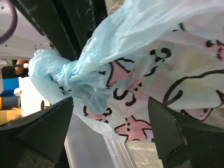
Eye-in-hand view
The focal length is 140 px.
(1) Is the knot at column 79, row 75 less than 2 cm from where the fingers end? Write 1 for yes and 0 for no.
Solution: 0
